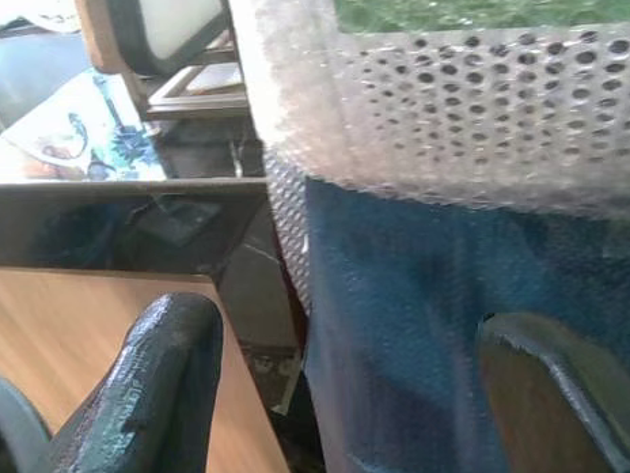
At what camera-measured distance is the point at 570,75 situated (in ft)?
0.524

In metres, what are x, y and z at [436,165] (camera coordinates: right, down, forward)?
(0.043, -0.025, 0.198)

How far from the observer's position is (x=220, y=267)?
1.482 ft

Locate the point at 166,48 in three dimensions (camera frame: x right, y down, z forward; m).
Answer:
(-0.091, -0.116, 0.342)

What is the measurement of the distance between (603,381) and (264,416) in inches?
21.71

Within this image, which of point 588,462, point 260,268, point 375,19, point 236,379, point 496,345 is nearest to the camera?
point 588,462

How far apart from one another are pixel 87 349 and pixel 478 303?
518mm

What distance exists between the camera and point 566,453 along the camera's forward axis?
7.1 centimetres

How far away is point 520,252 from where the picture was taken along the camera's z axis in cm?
21.8

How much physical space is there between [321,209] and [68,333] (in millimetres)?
471

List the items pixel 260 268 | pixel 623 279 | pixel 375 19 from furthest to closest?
pixel 260 268 > pixel 623 279 > pixel 375 19

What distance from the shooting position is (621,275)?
0.207 meters

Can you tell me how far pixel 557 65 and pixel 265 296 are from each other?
1.090 feet

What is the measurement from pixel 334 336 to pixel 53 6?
2.278 feet

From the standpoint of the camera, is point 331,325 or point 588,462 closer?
point 588,462

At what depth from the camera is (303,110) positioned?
0.207 meters

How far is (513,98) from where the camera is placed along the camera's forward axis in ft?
0.559

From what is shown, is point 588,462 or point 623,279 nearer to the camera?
point 588,462

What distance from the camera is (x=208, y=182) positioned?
409mm

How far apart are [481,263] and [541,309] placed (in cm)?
3.2

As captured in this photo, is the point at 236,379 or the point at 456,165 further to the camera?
the point at 236,379

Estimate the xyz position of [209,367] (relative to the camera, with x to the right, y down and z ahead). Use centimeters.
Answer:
(-1.7, 2.1, 8.7)

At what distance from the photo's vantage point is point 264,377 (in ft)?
1.747
